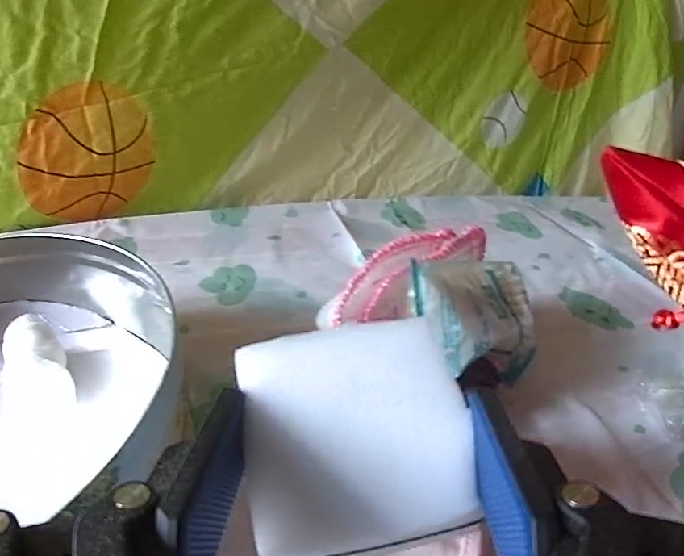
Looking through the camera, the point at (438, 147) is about 0.533 m away.
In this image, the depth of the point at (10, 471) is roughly 0.181 m.
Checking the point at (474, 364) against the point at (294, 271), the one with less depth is the point at (474, 364).
